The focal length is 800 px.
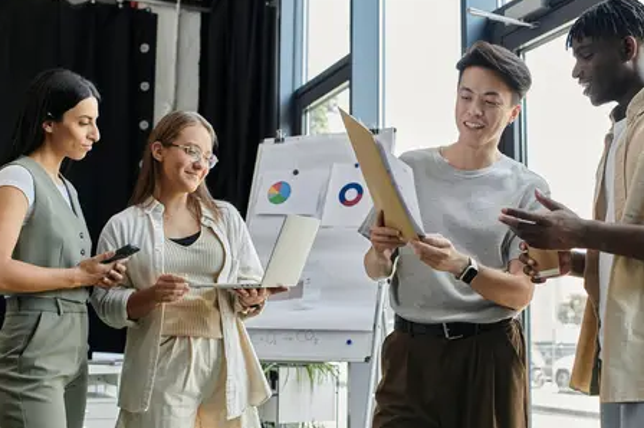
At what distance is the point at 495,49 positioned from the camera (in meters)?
1.63

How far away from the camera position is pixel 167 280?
5.60 feet

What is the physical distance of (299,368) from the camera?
333 cm

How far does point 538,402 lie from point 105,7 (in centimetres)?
385

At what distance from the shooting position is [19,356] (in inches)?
63.6

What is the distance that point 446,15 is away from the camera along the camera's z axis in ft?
10.1

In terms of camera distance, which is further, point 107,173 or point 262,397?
point 107,173

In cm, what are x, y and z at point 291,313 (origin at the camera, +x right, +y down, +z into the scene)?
(-10, 34, 268)

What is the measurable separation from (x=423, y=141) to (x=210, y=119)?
6.95ft

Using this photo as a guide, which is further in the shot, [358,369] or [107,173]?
[107,173]

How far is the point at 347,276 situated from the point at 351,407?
3.36ft

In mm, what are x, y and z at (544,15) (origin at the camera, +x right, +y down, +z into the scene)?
(694, -622, 2486)

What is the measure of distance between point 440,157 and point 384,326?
105 cm

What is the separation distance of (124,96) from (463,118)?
3791 millimetres

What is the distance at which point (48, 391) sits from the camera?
63.7 inches

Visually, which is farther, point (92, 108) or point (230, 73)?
point (230, 73)

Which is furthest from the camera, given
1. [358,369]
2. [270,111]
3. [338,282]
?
[270,111]

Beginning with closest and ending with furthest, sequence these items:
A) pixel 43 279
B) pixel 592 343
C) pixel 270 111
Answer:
pixel 592 343, pixel 43 279, pixel 270 111

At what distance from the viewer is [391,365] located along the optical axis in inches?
63.4

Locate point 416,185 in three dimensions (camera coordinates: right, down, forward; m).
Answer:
(0.20, -0.06, 1.66)

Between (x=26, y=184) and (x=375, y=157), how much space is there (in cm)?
75

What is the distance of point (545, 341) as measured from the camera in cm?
249

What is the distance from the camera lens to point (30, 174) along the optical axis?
1.69 meters
